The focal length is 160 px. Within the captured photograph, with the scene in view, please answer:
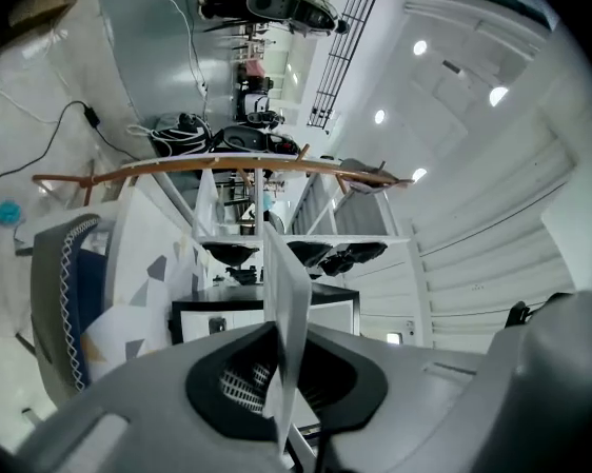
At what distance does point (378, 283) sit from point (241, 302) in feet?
8.86

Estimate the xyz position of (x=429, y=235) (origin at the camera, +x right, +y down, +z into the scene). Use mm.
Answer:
(1604, -32, 1637)

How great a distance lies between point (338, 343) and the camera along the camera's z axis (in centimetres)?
7.2

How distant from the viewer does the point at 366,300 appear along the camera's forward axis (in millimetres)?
2738

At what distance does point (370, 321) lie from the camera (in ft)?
8.33

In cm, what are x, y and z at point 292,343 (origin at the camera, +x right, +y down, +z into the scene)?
(-0.1, 5.5, 7.1)

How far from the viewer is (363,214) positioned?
4.274 ft

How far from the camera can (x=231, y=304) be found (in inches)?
12.37

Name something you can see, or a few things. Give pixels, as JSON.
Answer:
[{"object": "thin white strip", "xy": [288, 317]}]

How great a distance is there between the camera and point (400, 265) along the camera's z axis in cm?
205.0

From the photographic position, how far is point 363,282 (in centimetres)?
284.5

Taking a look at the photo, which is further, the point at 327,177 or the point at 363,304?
the point at 363,304

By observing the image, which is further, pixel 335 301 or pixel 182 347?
pixel 335 301

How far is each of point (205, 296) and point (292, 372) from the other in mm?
391

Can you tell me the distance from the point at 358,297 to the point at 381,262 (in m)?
2.38

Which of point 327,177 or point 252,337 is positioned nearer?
point 252,337

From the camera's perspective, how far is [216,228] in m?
1.19

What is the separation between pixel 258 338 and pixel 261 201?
893 millimetres
